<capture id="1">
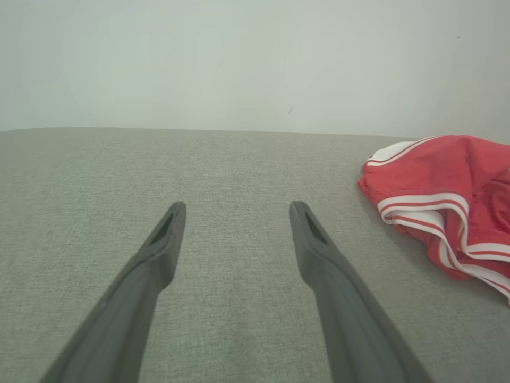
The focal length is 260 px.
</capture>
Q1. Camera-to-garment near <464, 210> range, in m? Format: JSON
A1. {"estimate_m": 0.210}

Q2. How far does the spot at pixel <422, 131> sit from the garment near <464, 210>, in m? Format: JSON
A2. {"estimate_m": 0.658}

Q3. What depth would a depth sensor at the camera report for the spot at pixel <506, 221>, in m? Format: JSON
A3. {"estimate_m": 0.231}

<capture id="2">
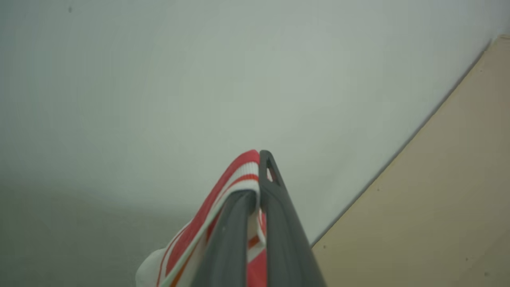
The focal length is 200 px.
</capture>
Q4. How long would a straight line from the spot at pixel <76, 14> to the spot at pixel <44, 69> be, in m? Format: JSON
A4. {"estimate_m": 0.107}

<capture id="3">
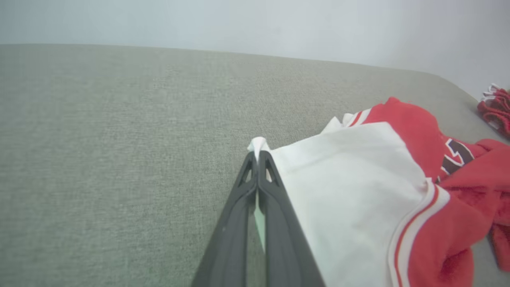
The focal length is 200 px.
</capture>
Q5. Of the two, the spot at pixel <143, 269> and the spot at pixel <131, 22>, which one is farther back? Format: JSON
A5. {"estimate": "spot at pixel <131, 22>"}

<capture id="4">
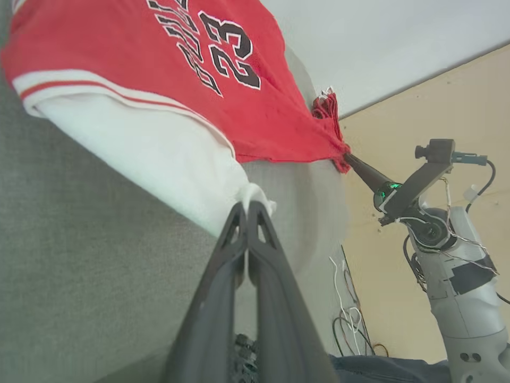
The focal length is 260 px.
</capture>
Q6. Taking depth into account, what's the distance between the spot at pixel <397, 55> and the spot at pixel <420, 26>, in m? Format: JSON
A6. {"estimate_m": 0.129}

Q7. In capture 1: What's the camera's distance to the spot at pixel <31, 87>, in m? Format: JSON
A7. {"estimate_m": 0.504}

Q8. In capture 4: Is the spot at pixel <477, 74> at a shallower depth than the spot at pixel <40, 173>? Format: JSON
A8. {"estimate": false}

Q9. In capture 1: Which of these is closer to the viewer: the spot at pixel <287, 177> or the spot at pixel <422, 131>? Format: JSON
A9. {"estimate": "spot at pixel <287, 177>"}

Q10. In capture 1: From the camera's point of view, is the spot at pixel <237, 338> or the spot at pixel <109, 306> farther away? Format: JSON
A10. {"estimate": "spot at pixel <237, 338>"}

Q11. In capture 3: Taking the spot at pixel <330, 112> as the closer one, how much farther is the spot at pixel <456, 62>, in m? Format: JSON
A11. {"estimate_m": 0.419}

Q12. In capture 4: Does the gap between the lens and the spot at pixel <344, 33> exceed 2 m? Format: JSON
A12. {"estimate": false}

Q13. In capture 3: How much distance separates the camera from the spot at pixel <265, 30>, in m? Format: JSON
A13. {"estimate_m": 0.475}

